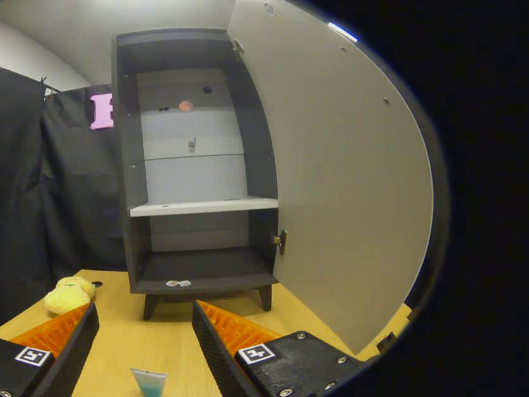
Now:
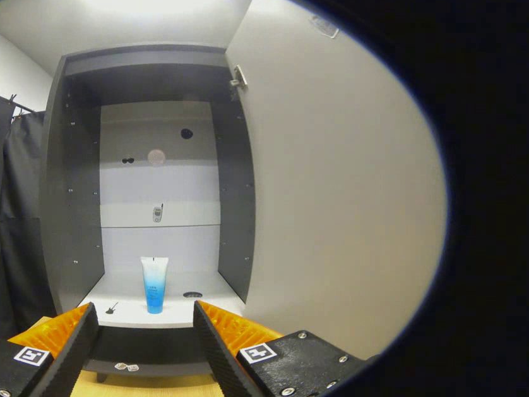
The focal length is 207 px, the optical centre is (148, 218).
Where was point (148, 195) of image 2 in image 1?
[182, 132]
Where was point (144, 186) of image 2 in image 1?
[178, 127]
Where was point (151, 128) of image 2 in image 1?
[179, 87]
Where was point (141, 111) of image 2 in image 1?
[169, 76]
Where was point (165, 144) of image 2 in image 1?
[191, 97]
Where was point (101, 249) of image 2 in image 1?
[146, 178]
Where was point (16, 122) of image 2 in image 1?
[49, 99]
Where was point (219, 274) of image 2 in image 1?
[249, 195]
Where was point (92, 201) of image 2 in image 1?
[139, 135]
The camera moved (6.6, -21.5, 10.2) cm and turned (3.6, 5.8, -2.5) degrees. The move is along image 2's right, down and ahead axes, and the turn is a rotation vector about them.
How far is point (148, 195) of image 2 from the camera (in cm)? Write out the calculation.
Match in image 1: (182, 132)
Lens distortion: too large to triangulate
Depth by eye: about 57.8 cm
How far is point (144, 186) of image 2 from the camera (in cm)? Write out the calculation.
Match in image 1: (178, 127)
Lens distortion: too large to triangulate
Depth by eye: about 57.8 cm
